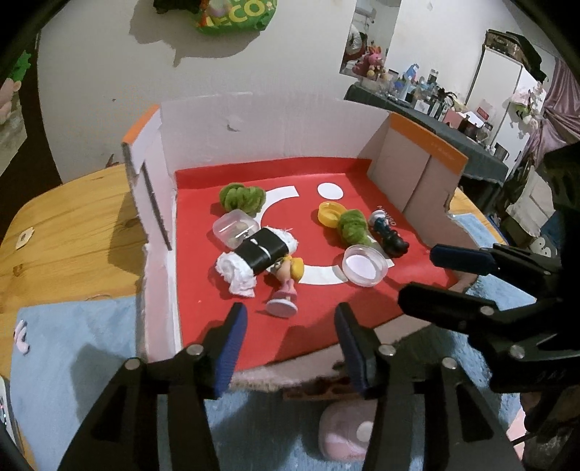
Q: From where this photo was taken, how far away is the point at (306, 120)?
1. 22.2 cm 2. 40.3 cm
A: 1
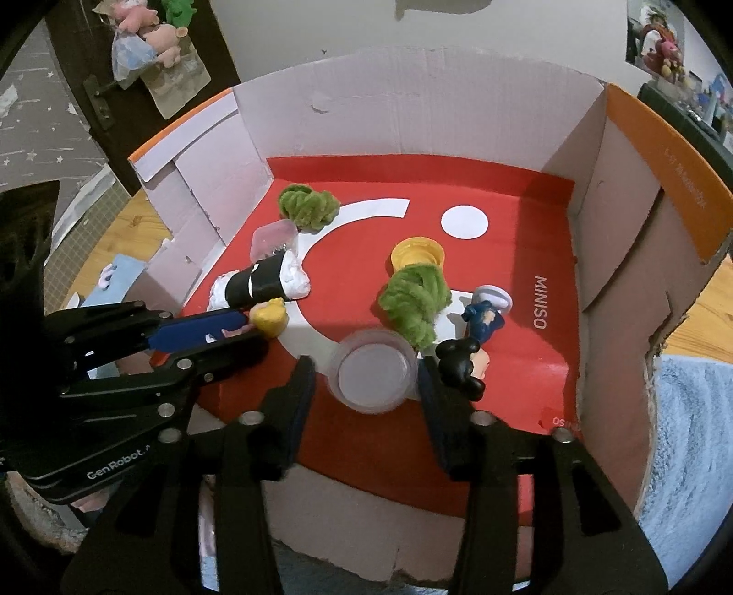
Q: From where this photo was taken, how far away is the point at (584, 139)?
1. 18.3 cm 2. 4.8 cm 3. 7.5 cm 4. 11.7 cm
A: 4
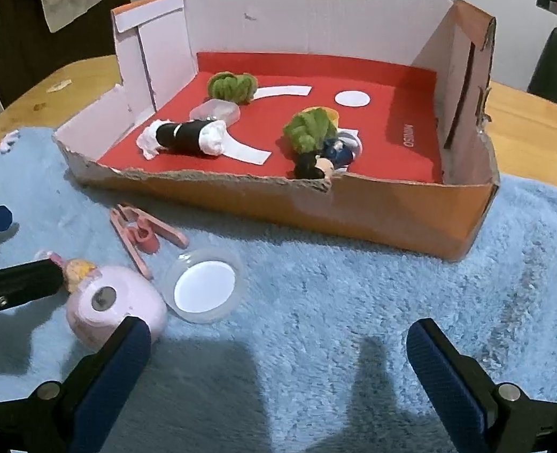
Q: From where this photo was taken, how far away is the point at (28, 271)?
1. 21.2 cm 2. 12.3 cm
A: 2
